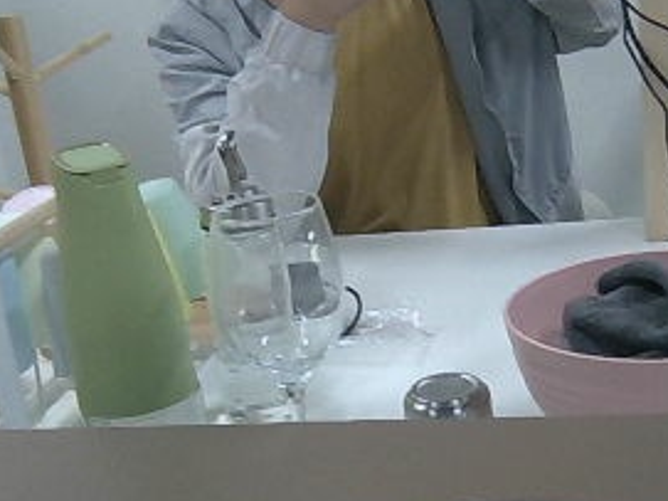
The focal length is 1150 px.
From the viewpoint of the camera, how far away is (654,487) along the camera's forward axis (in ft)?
1.554

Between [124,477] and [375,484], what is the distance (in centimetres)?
12.9

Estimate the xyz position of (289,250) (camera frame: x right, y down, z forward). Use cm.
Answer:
(-2.5, 0.0, 66.0)

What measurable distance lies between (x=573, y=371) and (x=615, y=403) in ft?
0.096

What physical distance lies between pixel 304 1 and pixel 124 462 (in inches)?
23.07

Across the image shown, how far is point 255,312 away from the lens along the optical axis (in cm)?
67.3

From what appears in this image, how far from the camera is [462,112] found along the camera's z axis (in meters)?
1.303

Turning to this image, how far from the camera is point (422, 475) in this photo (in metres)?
0.515

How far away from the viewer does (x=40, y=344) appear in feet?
2.566

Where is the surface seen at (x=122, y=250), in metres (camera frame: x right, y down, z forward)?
(-0.117, 0.001, 0.652)

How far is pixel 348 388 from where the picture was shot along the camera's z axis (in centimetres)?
86.2

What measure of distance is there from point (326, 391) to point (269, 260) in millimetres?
226

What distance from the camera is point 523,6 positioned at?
4.166 ft

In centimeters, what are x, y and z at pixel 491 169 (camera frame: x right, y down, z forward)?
(18.0, -9.2, 131.0)

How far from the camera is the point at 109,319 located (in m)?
0.657

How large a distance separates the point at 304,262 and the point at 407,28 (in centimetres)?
65.6

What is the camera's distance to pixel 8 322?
768mm

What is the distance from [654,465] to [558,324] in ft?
0.838
